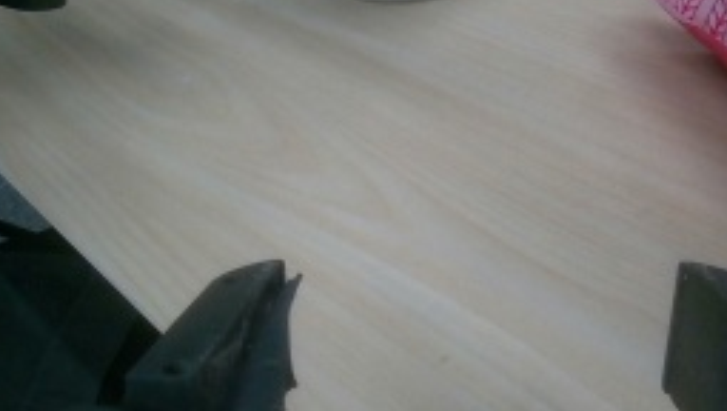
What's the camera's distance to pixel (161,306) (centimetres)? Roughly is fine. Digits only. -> 17
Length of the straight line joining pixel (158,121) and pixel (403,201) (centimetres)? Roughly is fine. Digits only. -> 10
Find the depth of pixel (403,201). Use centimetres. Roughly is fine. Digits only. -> 17
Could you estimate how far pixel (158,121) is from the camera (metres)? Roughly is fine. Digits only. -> 0.23
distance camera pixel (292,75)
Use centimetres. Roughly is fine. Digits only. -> 22
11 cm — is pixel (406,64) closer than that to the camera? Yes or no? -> no
